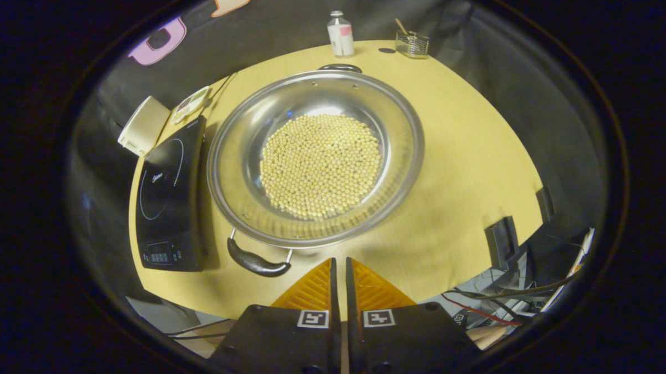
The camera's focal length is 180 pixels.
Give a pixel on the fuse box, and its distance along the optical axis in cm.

This photo doesn't show any fuse box.

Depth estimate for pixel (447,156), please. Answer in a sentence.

It's roughly 23.0 cm from the lens.

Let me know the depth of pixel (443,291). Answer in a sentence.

The depth is 16.3 cm.

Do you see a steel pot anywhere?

yes

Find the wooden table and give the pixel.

(460,151)

